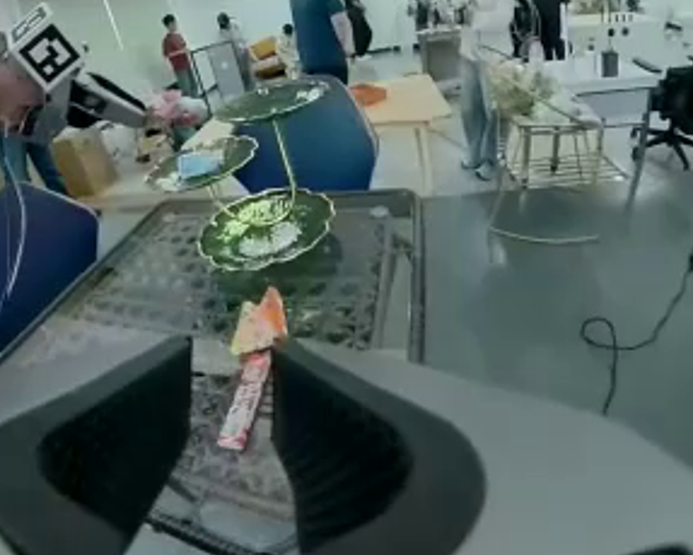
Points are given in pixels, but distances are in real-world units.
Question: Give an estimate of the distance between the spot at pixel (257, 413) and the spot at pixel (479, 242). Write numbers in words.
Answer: one hundred thirty-seven centimetres

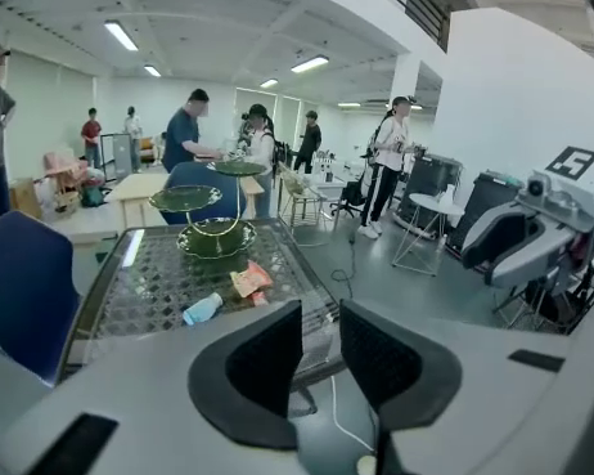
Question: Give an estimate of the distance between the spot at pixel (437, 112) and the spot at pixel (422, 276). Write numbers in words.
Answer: two hundred sixty-three centimetres

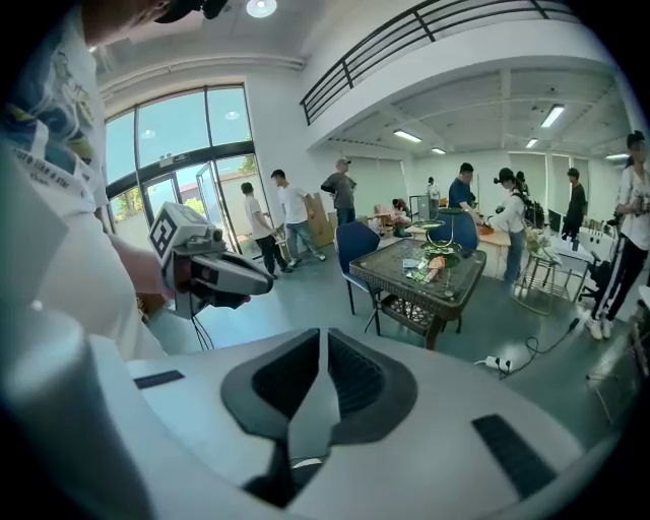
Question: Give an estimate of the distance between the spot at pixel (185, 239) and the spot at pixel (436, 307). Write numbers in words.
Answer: seventy centimetres

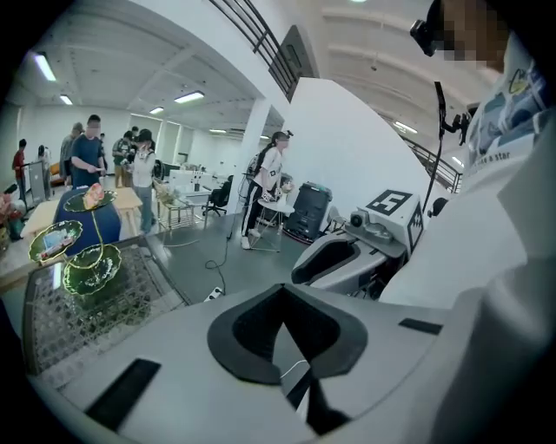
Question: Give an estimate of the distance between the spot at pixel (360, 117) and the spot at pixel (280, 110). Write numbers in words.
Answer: one hundred seventy-six centimetres

